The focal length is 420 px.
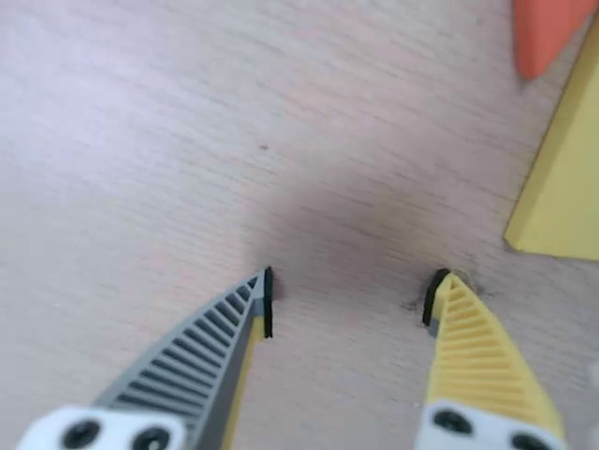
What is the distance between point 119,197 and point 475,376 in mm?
86

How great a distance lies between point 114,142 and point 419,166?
0.068m

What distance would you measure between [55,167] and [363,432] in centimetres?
12.6

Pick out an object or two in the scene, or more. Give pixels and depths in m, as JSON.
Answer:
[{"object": "yellow triangle", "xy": [561, 187], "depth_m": 0.094}]

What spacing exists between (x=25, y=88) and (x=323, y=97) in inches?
2.40

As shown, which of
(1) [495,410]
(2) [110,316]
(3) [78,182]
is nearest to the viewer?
(1) [495,410]

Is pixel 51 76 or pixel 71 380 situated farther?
pixel 71 380

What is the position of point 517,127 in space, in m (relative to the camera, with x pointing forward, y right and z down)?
(0.093, 0.049, -0.020)

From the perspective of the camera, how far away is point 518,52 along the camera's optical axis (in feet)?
0.274

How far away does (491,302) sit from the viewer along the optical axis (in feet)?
0.385

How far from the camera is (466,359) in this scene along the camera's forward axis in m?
0.088

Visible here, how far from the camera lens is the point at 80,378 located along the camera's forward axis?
0.432 feet

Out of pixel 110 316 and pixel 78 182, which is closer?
pixel 78 182

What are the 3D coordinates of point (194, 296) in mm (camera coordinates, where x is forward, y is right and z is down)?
(115, -26, 21)

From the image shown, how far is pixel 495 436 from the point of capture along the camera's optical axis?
67mm

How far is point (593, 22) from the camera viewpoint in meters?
0.083

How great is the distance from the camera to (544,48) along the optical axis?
8.0cm

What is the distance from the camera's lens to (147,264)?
0.110 m
